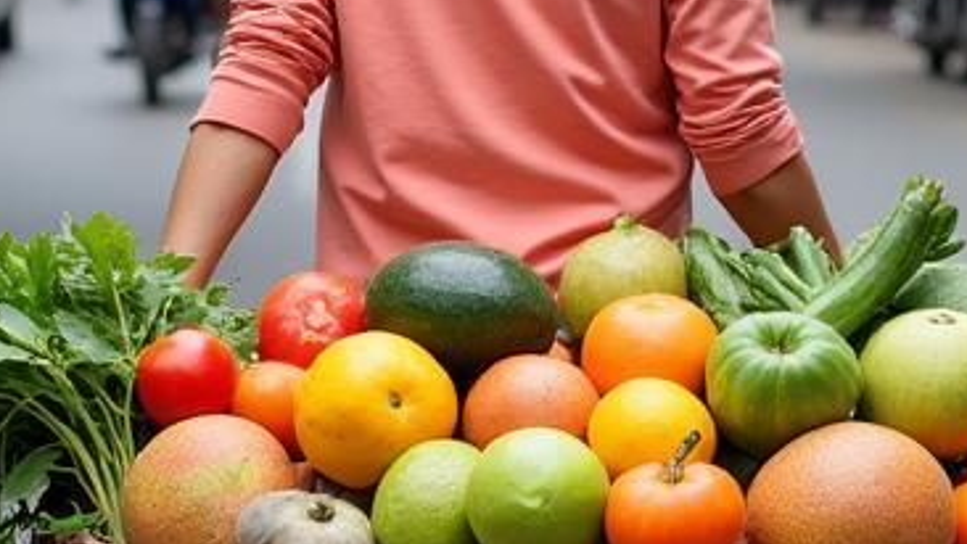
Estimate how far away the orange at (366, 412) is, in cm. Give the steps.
Edges: (301, 454), (439, 363)
Real span ≈ 14.4 cm
Apparent span = √((439 - 301)² + (454 - 363)²) = 165 px
Focal length ≈ 4310 px
Distance from the camera = focal length × real span / apparent span = 4310 × 14.4 / 165 = 376.1 cm
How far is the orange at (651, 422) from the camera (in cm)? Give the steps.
Edges: (585, 438), (717, 438)
Real span ≈ 11.3 cm
Apparent span = 717 - 585 = 132 px
Distance from the camera = focal length × real span / apparent span = 4310 × 11.3 / 132 = 369.0 cm
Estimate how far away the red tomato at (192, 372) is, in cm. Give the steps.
Edges: (134, 377), (238, 377)
Real span ≈ 9.4 cm
Apparent span = 238 - 134 = 104 px
Distance from the camera = focal length × real span / apparent span = 4310 × 9.4 / 104 = 389.6 cm
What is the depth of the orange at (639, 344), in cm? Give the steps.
Edges: (580, 344), (713, 344)
Real span ≈ 11.8 cm
Apparent span = 713 - 580 = 133 px
Distance from the camera = focal length × real span / apparent span = 4310 × 11.8 / 133 = 382.4 cm
